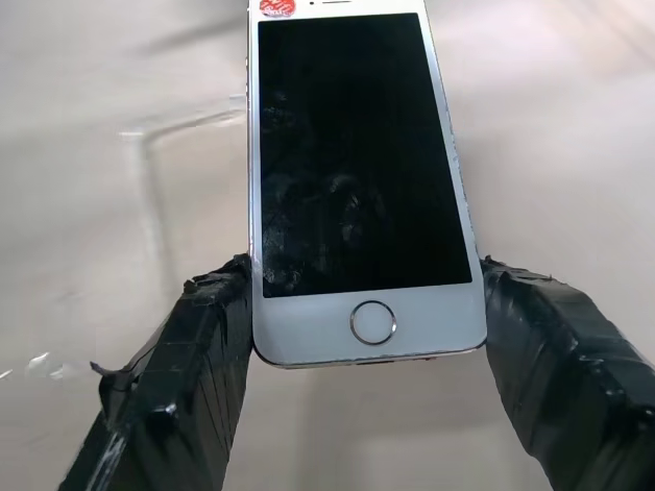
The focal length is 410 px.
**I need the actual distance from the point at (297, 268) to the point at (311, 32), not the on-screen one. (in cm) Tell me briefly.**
Best guess: 7.2 centimetres.

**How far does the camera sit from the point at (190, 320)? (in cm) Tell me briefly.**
Approximately 6.9 centimetres.

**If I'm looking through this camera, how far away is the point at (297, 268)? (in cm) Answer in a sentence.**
That's 9.6 centimetres.

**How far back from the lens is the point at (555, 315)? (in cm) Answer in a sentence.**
Its depth is about 6.8 centimetres.

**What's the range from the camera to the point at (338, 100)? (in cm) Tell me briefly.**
Somewhere near 11.2 centimetres.

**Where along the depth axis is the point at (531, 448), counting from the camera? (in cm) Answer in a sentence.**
It's roughly 7.4 centimetres from the lens.

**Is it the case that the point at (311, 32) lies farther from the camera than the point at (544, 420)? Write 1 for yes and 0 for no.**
1

